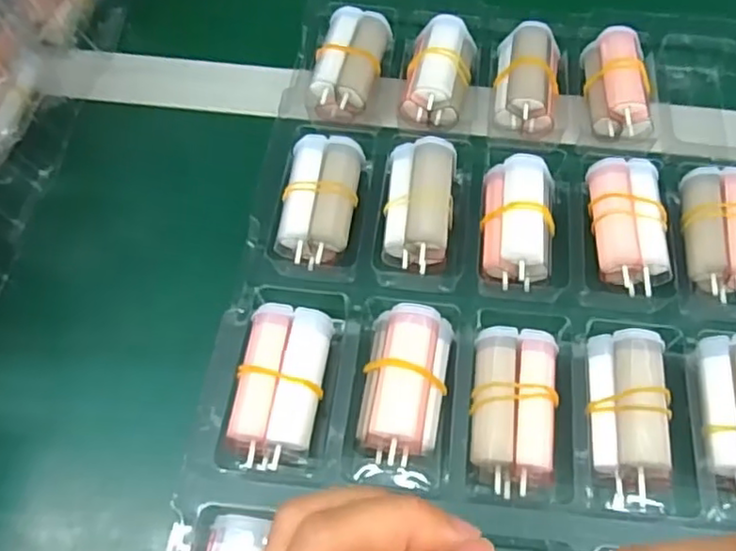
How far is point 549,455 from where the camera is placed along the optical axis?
26.7 cm

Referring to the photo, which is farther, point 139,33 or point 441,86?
point 139,33

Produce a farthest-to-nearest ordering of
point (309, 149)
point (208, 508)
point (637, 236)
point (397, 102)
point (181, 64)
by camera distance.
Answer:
1. point (181, 64)
2. point (397, 102)
3. point (309, 149)
4. point (637, 236)
5. point (208, 508)

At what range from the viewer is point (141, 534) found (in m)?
0.28

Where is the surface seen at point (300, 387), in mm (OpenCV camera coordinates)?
(-28, 48, 279)

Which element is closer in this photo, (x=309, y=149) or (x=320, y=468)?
(x=320, y=468)

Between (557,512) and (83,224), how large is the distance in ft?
0.97

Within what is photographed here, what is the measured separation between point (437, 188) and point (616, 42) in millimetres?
150

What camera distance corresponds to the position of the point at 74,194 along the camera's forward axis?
37.5 centimetres

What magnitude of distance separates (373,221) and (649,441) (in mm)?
165

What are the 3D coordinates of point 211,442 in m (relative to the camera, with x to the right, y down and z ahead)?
(-0.064, 0.069, 0.274)

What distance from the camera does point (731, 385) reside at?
0.27 metres

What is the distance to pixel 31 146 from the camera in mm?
365

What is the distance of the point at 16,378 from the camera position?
1.111 ft

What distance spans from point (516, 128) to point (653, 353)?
0.490 feet

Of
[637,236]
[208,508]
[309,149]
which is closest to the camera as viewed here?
[208,508]

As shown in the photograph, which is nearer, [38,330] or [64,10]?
[38,330]

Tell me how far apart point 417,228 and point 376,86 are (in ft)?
0.35

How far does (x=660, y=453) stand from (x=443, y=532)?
0.13 m

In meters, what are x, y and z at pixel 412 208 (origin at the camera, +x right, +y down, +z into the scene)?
(0.023, -0.034, 0.316)

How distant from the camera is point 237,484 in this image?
272mm

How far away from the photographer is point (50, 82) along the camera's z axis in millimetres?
375

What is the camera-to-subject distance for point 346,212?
32.2cm
